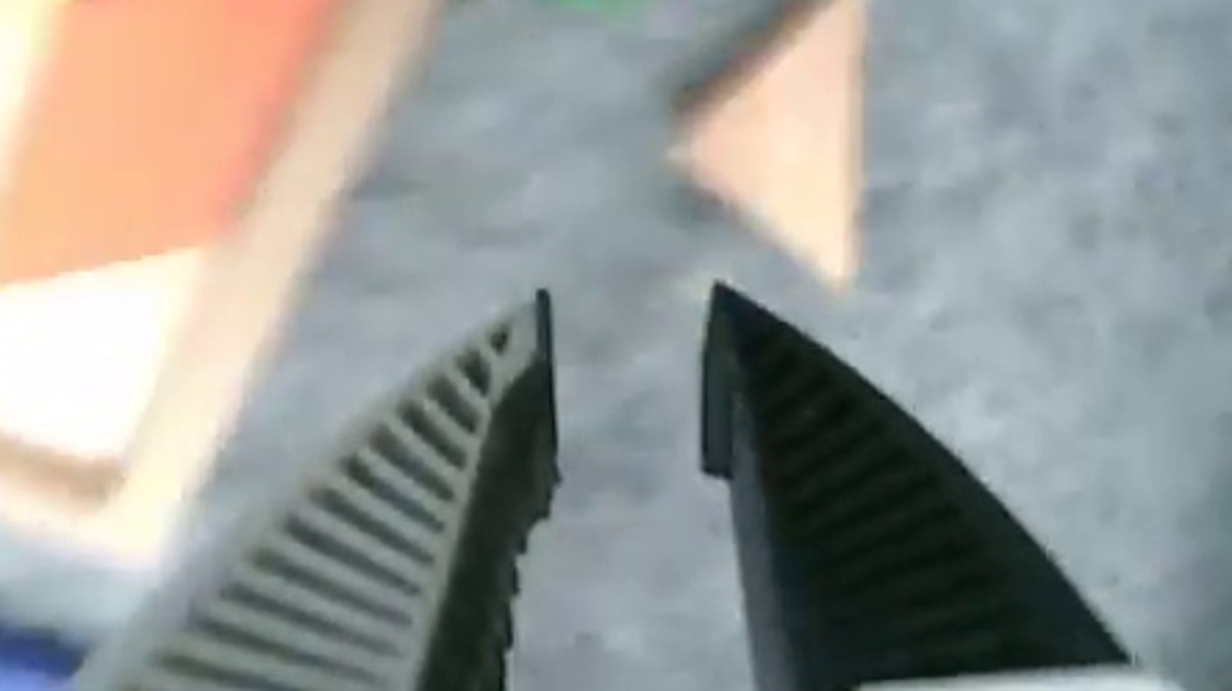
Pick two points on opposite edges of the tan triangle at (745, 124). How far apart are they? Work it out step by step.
Real size ≈ 2.3 cm
Opposite edges: (681, 123), (861, 128)
Size in pixels = √((861 - 681)² + (128 - 123)²) = 180 px
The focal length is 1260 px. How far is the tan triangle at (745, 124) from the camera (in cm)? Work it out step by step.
Depth = focal length × real size / size in pixels = 1260 × 2.3 / 180 = 16.1 cm
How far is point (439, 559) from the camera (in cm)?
9.2
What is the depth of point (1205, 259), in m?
0.19
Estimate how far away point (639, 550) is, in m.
0.21
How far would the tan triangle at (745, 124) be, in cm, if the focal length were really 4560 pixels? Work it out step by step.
Depth = focal length × real size / size in pixels = 4560 × 2.3 / 180 = 58.3 cm
